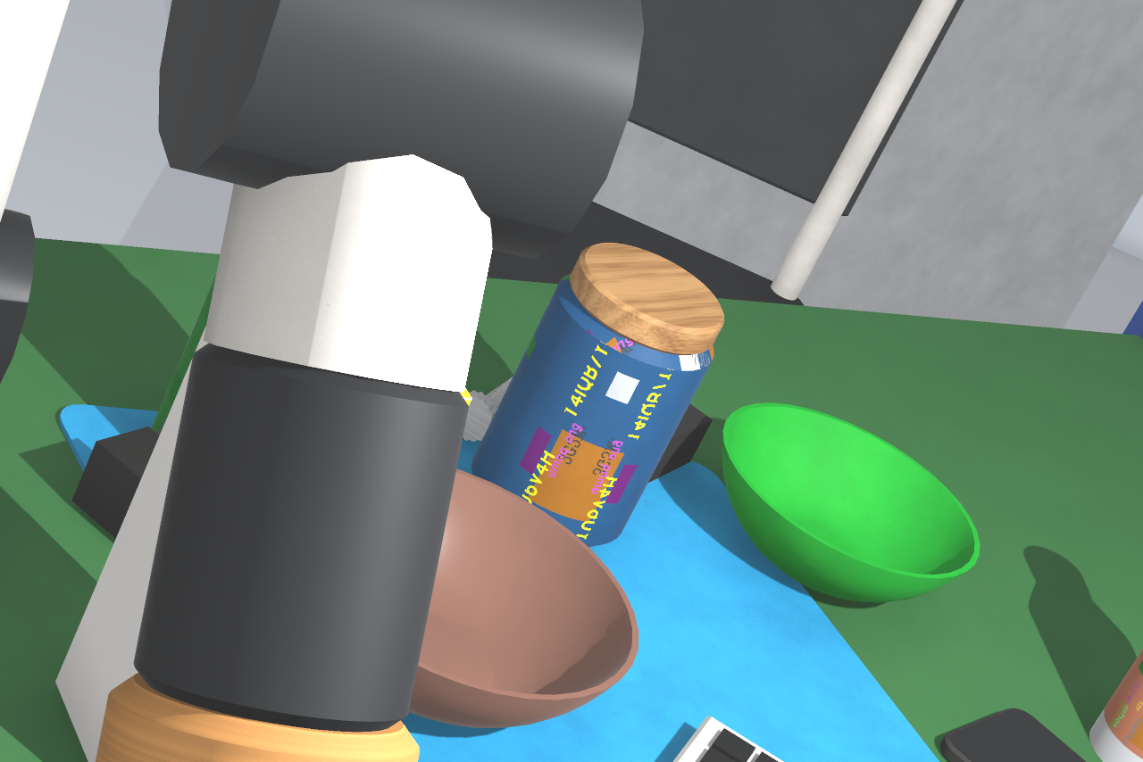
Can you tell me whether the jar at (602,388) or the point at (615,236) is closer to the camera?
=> The jar at (602,388).
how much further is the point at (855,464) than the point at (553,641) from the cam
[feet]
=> 0.8 feet.
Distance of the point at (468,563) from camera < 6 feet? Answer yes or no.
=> Yes.
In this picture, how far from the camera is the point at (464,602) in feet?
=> 3.8 feet.
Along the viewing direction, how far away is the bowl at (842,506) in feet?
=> 4.6 feet.
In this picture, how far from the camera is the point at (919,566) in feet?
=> 4.5 feet.
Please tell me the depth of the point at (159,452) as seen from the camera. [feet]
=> 3.2 feet.
